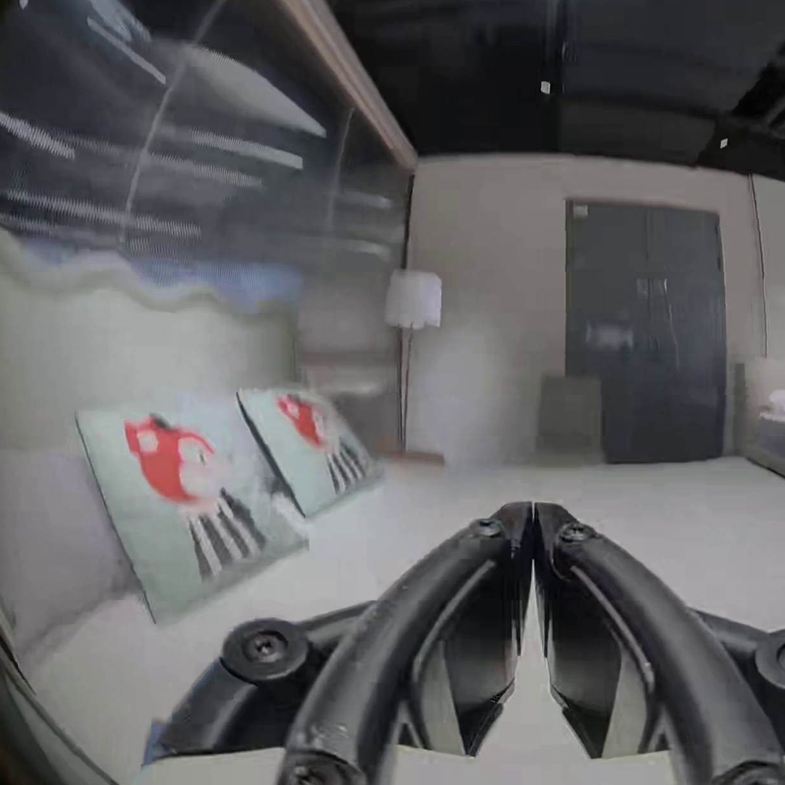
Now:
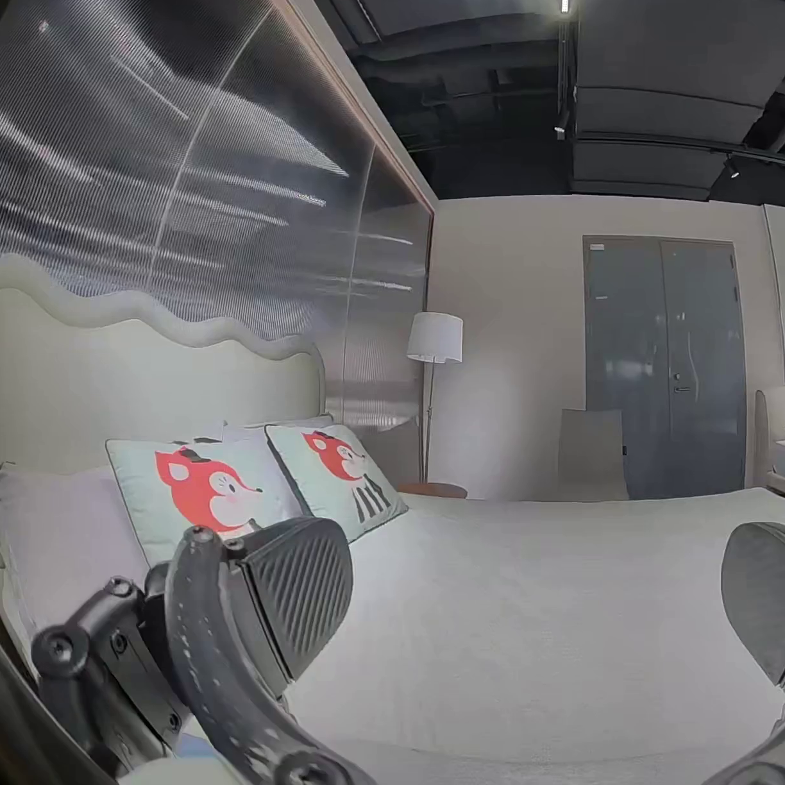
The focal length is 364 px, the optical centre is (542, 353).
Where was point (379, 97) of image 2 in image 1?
[361, 51]
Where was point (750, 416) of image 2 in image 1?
[729, 386]
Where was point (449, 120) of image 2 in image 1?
[434, 78]
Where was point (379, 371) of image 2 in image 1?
[356, 333]
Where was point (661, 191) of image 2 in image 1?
[648, 156]
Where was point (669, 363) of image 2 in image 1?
[649, 330]
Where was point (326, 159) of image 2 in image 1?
[304, 115]
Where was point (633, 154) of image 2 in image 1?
[621, 117]
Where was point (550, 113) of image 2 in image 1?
[537, 72]
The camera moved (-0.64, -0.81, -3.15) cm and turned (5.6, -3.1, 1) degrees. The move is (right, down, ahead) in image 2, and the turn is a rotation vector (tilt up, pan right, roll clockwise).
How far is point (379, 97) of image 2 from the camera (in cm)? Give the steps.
In image 1: (361, 51)
Lens distortion: too large to triangulate
Estimated depth ≈ 277.4 cm
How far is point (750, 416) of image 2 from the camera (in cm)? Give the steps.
In image 1: (729, 386)
Lens distortion: too large to triangulate
Estimated depth ≈ 286.7 cm
